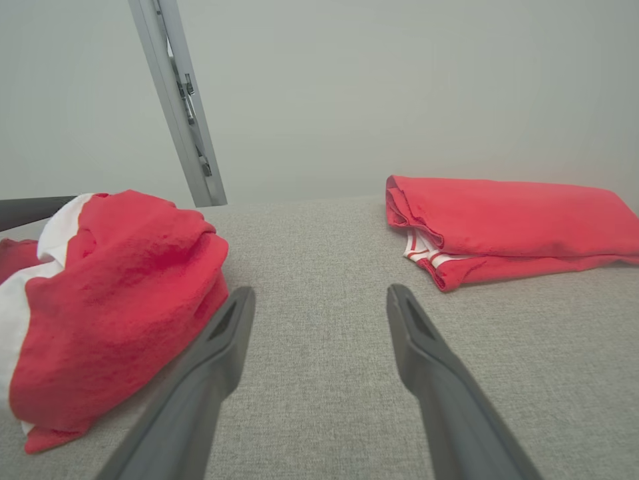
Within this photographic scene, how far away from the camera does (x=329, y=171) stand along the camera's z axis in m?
0.718

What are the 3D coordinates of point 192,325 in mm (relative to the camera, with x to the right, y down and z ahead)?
(-79, 53, 203)

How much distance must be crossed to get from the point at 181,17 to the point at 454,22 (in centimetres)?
48.0

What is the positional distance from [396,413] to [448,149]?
0.623m

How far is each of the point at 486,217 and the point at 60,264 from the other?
321mm

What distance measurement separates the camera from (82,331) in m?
0.155

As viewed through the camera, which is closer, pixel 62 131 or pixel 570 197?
pixel 570 197

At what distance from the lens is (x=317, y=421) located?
174 millimetres

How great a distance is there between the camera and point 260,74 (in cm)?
61.6

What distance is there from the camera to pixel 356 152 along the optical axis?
693 mm

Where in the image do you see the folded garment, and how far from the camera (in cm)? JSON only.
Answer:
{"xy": [522, 213], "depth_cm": 30.0}

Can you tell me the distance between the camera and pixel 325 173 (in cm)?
72.0

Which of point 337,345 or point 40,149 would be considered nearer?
point 337,345

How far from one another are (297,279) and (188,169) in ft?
1.794

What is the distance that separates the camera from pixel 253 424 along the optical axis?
174 mm

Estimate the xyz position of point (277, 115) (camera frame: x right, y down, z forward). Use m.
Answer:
(-0.084, -0.248, 0.656)

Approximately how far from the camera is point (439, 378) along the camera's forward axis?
7.3cm

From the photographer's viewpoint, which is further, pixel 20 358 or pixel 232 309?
pixel 20 358
